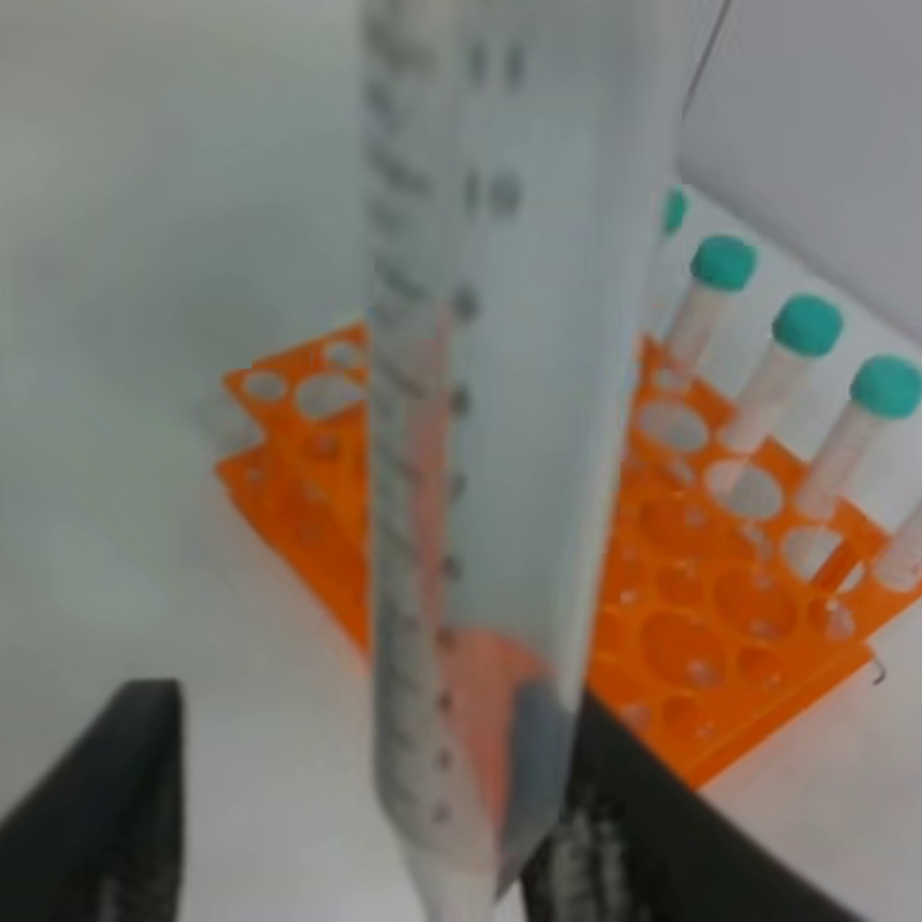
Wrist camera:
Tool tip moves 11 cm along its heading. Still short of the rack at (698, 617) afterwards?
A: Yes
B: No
A
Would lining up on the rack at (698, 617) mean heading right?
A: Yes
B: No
A
